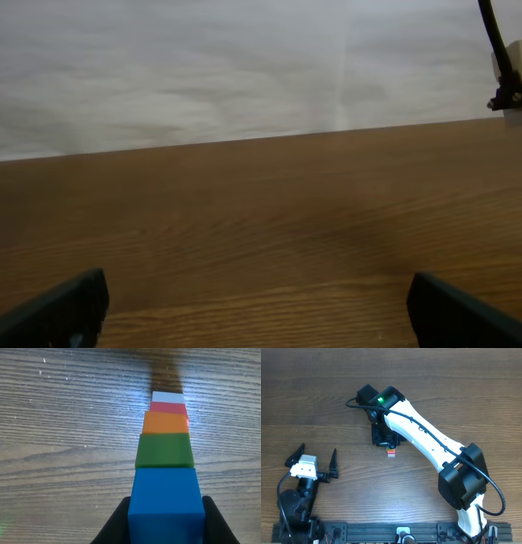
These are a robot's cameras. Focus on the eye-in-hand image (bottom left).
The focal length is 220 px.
Of the white cube at pixel x=168, y=398 and pixel x=109, y=421, nearest the camera position is the white cube at pixel x=168, y=398.
Along the camera's viewing axis, the blue cube at pixel x=166, y=498 is 3.2 in out.
The distance between the lens and pixel x=173, y=397 is 6.9 in.
